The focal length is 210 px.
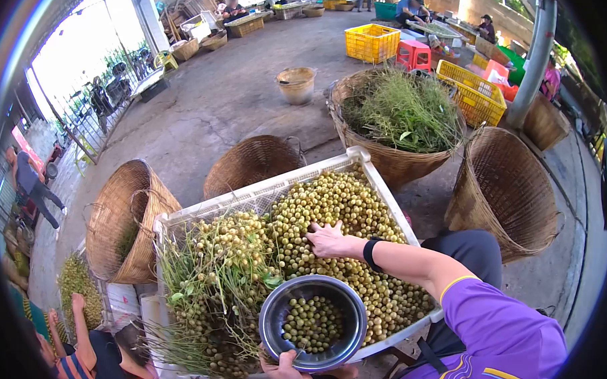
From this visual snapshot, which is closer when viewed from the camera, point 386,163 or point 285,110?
point 386,163

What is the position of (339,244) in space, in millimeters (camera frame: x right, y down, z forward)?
(83, 127, 457)

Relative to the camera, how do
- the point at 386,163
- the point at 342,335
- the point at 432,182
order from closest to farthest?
the point at 342,335 < the point at 386,163 < the point at 432,182

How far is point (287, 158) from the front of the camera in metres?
1.028

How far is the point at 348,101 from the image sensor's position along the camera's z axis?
91.8 cm

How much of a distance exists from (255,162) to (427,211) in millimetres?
952

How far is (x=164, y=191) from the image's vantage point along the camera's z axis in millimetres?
739

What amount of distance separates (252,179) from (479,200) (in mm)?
1038

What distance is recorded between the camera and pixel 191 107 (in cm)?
175.4

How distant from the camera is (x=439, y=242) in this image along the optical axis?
1.678 feet

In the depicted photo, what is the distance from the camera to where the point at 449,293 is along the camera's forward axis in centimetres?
21.1

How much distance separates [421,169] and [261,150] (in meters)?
0.806

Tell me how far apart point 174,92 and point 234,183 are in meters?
1.999

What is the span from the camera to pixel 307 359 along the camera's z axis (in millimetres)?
299

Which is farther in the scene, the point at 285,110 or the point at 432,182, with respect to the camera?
the point at 285,110

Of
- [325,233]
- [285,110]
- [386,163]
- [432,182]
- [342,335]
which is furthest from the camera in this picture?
[285,110]

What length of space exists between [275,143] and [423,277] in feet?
2.961

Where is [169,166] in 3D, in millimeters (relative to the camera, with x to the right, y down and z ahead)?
(-1047, -177, 1344)

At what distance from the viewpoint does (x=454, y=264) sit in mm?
252

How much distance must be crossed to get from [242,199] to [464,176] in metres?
0.780

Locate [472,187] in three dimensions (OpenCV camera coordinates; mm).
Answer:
(550, -1, 502)

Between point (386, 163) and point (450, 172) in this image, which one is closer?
point (386, 163)

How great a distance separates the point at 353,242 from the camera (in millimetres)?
434
